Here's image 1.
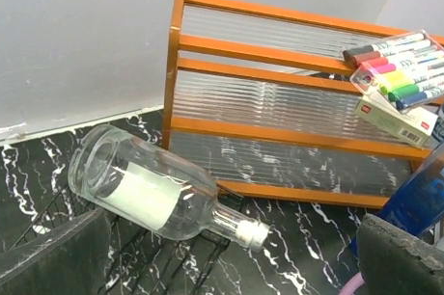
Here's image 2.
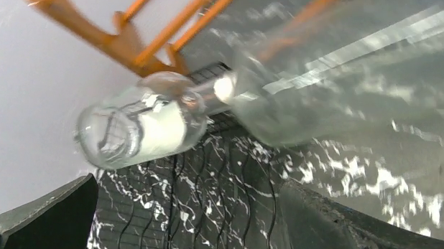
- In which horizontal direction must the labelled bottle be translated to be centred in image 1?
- Right.
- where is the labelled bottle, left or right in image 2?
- Left.
